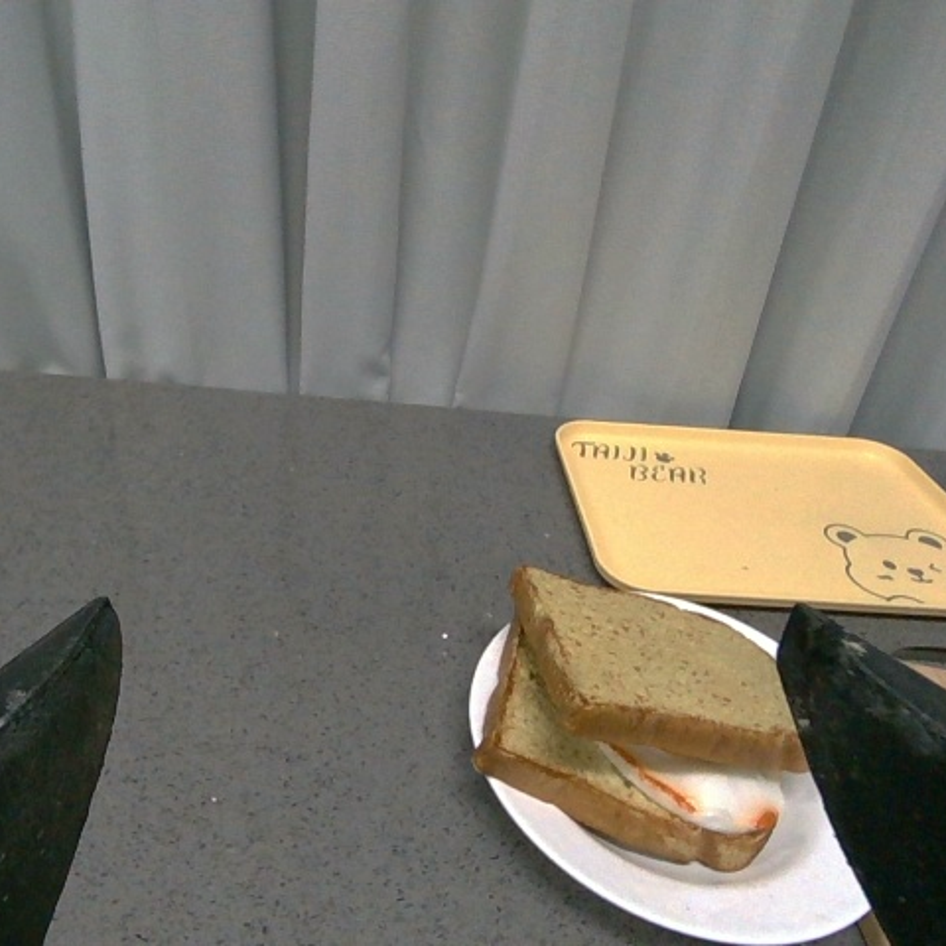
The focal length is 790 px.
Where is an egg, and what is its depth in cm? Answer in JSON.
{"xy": [730, 799], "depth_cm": 35.1}
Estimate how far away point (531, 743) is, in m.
0.359
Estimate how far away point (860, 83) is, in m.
0.581
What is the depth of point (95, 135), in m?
0.623
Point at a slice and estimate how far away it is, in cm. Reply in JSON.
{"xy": [558, 767], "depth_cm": 35.4}
